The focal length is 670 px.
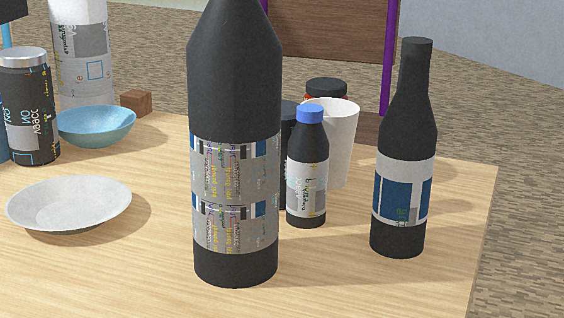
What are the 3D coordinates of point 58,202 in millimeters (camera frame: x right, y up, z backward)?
(-271, -53, -812)

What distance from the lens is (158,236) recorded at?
0.751 m

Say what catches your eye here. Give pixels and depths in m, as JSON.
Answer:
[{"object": "jar", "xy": [29, 106], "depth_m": 0.875}, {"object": "bottle", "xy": [307, 169], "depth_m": 0.744}, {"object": "plate", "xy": [68, 204], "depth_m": 0.809}, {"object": "cube", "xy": [137, 101], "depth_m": 1.081}]

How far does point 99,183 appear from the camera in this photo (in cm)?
83.4

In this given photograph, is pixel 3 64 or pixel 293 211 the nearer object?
pixel 293 211

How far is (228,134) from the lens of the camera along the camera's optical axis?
1.958 feet

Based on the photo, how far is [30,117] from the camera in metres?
0.881

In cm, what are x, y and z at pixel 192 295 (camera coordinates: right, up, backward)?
(-8.7, -13.3, -65.1)

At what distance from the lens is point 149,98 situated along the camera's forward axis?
43.60 inches

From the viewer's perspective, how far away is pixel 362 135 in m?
1.869

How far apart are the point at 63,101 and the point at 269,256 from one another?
562 mm

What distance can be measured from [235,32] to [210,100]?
0.207 ft

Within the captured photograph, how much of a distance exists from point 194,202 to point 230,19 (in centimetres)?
18.3

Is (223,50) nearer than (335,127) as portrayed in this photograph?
Yes

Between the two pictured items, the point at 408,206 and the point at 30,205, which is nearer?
the point at 408,206

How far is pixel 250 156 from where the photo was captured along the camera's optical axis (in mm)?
608

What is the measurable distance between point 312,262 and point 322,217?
0.267 ft

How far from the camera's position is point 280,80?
0.611 metres
